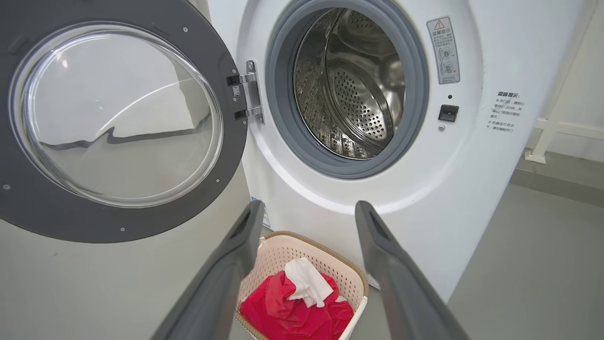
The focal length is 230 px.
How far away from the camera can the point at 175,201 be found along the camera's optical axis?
0.484 meters

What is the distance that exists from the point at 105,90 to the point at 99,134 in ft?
0.222

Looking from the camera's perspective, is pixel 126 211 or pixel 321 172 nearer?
pixel 126 211

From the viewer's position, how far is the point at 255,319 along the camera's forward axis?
47.7cm

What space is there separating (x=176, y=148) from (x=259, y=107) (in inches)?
8.43

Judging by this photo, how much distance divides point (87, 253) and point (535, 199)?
5.490 feet

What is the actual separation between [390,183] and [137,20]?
500 mm

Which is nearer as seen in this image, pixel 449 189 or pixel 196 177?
pixel 449 189

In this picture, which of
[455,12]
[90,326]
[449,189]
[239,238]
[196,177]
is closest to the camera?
[239,238]

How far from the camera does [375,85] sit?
0.715 metres

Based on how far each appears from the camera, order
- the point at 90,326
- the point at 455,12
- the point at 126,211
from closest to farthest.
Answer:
the point at 455,12, the point at 126,211, the point at 90,326

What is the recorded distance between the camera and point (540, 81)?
23.8 centimetres

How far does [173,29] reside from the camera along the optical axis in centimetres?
38.6

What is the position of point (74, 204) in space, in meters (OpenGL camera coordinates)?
(-0.371, -0.026, -0.373)

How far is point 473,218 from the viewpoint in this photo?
35.1 cm

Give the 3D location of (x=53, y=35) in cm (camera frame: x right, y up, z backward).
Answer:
(-33.2, 20.7, -29.2)

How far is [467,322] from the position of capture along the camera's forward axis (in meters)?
0.505

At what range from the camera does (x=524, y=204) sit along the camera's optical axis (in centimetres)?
83.4

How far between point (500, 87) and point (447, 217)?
20.3 cm

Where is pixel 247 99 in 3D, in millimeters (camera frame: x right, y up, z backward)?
(-120, 205, -530)

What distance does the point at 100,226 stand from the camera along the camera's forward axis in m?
0.409

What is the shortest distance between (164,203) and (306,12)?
1.443ft

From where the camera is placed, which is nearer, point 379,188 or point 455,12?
point 455,12
